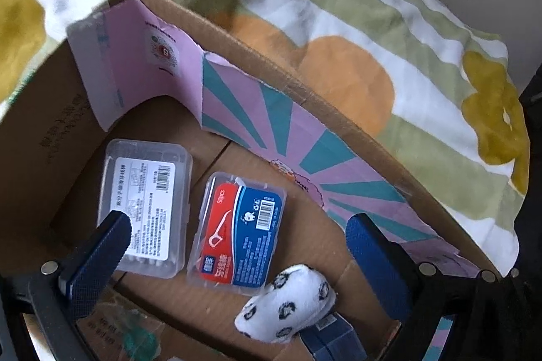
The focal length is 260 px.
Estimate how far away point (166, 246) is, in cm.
14.3
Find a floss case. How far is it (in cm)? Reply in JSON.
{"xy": [237, 234], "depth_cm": 15.7}
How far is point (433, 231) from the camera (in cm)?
9.6
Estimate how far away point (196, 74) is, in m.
0.136
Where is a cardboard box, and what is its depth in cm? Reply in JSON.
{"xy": [31, 153], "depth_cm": 11.6}
